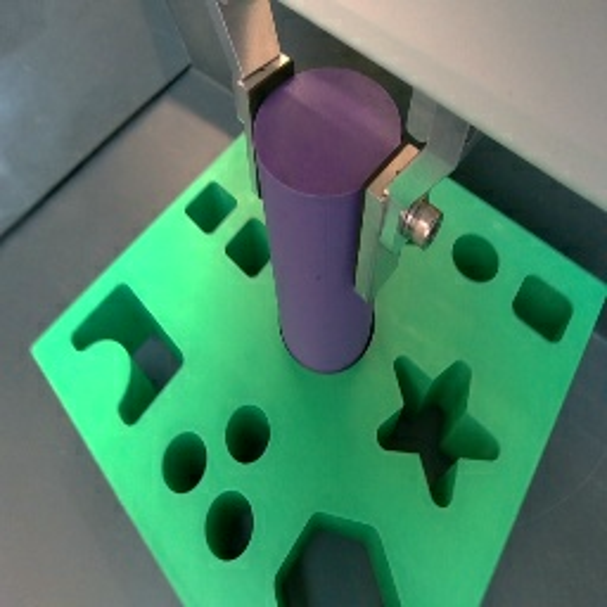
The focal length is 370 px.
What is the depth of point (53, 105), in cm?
32.6
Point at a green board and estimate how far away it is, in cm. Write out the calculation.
Location: (226, 456)
Edge pixels: (82, 297), (528, 478)
Apparent span = sqrt((528 - 82)**2 + (478 - 297)**2) = 481 px
Actual span ~ 24.6 cm
Distance = focal length * actual span / apparent span = 370 * 24.6 / 481 = 18.9 cm
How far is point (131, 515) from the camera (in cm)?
16.7
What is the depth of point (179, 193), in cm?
31.9
